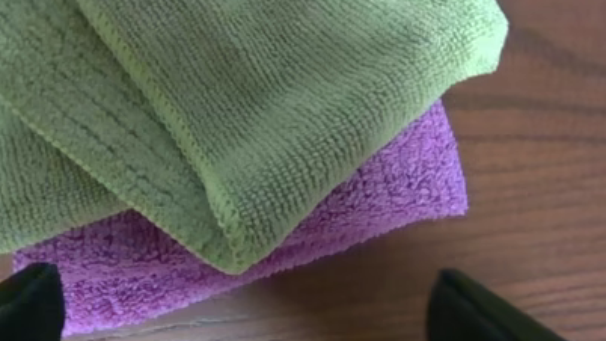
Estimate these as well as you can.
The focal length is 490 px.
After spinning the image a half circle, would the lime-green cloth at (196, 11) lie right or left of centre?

right

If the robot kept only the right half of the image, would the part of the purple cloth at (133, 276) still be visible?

no

